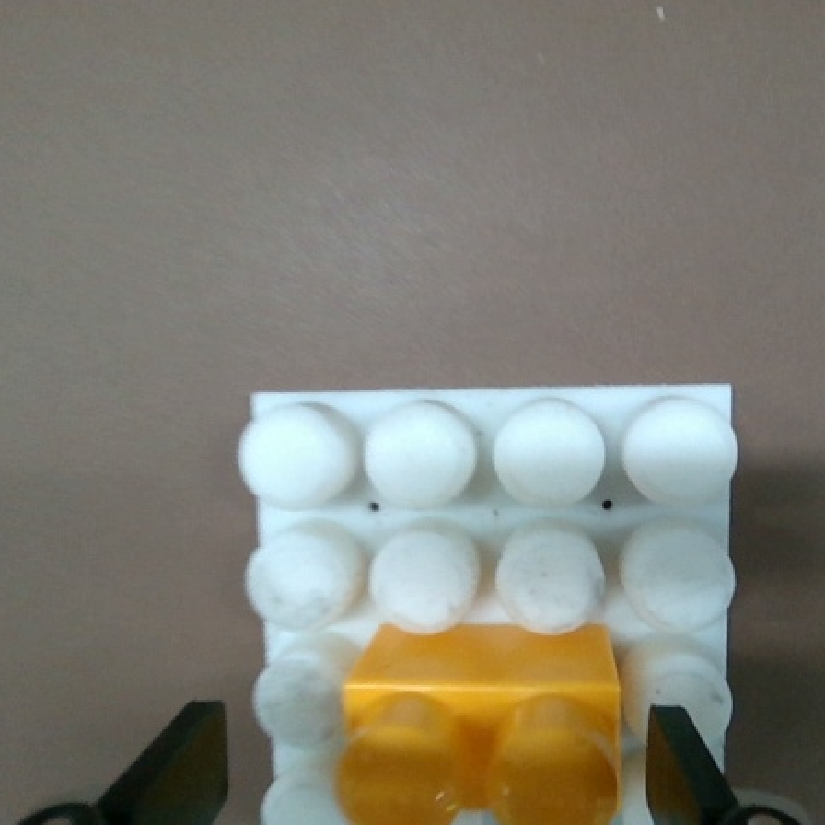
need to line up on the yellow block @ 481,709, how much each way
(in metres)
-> 0.010 m to the right; 0.003 m up
